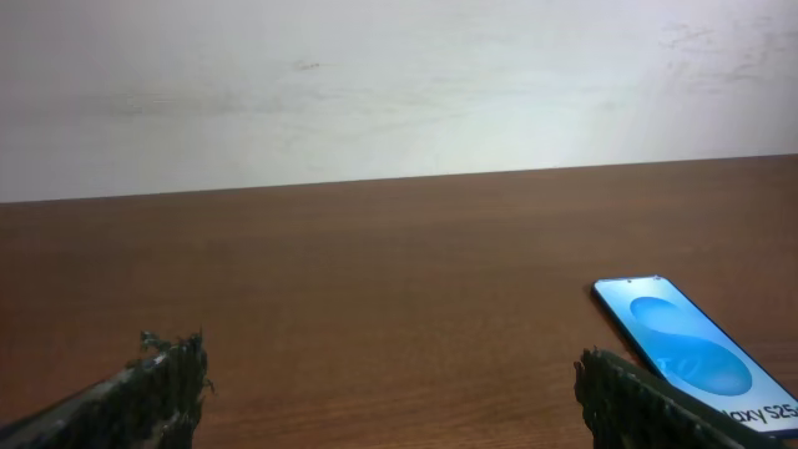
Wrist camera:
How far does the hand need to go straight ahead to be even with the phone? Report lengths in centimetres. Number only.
16.6
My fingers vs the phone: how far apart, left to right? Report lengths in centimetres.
22.5 to the right
